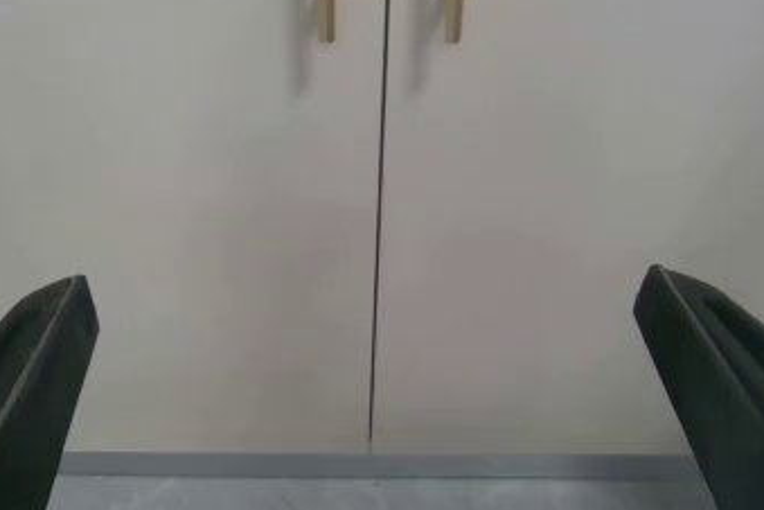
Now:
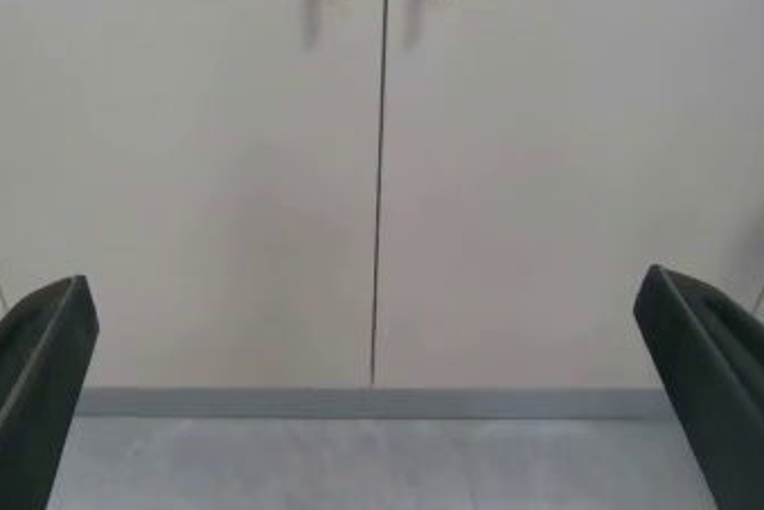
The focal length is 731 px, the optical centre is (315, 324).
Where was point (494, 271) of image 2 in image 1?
[506, 335]
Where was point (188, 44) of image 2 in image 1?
[158, 92]
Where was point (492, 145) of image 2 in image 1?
[506, 202]
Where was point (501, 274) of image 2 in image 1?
[514, 337]
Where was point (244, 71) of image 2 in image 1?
[224, 122]
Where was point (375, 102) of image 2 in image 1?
[373, 156]
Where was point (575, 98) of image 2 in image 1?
[602, 151]
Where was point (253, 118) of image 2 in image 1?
[235, 173]
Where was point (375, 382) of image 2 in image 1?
[373, 447]
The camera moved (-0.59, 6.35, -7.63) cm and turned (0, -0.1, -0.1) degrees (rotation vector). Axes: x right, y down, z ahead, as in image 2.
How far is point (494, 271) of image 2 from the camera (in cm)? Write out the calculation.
Match in image 1: (506, 335)
Lens distortion: small
Without the rotation = (506, 335) rotated by (0, 0.1, 0.1) degrees = (507, 335)
Shift in y = 335 - 271 = 64 px
Pixels from centre = 335 - 324 = 11 px
Depth = (focal length · move down - pixels from centre · move ahead) / shift = (731 · 6.35 - 11 · (-7.63)) / 64 = (4641.85 - (-83.93)) / 64 = 4725.78 / 64 = 73.8 cm
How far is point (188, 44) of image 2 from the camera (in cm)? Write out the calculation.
Match in image 1: (158, 92)
Lens distortion: small
Without the rotation = (158, 92) rotated by (0, 0.1, 0.1) degrees = (160, 92)
Shift in y = 92 - 44 = 48 px
Pixels from centre = 92 - 324 = -232 px
Depth = (focal length · move down - pixels from centre · move ahead) / shift = (731 · 6.35 - (-232) · (-7.63)) / 48 = (4641.85 - 1770.16) / 48 = 2871.69 / 48 = 59.8 cm
